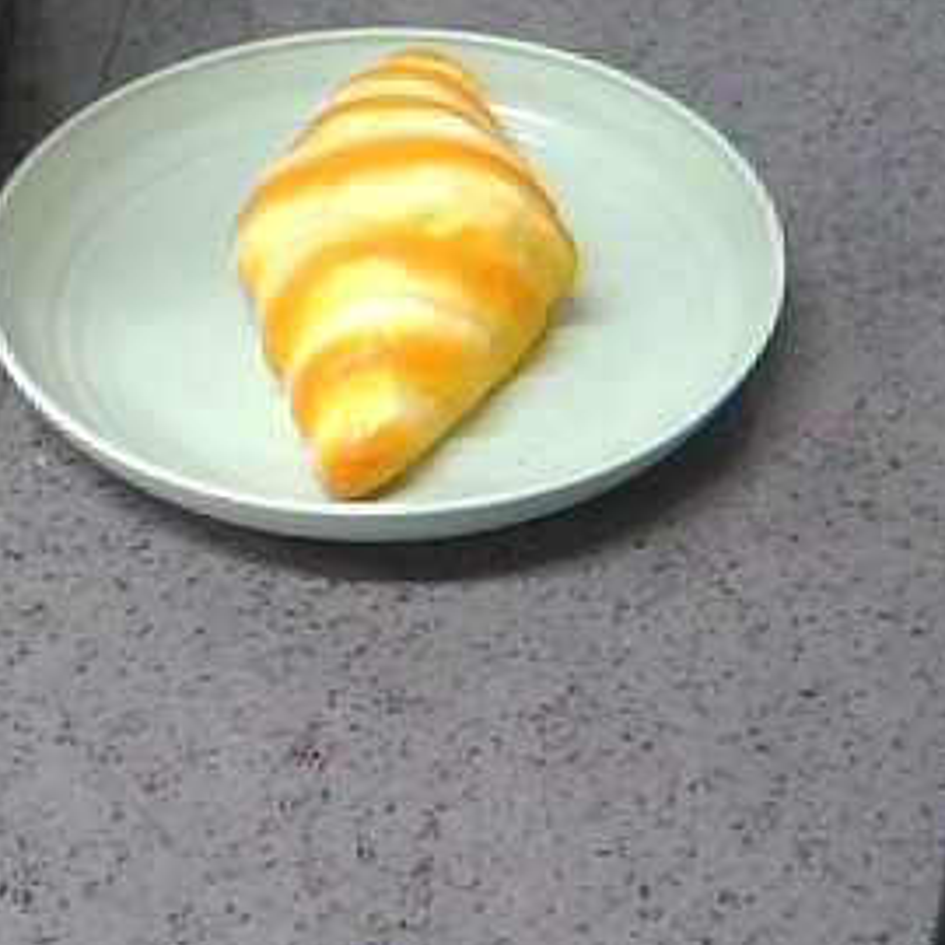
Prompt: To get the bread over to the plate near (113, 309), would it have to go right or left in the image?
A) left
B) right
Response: A) left

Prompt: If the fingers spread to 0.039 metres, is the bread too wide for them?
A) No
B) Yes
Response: B) Yes

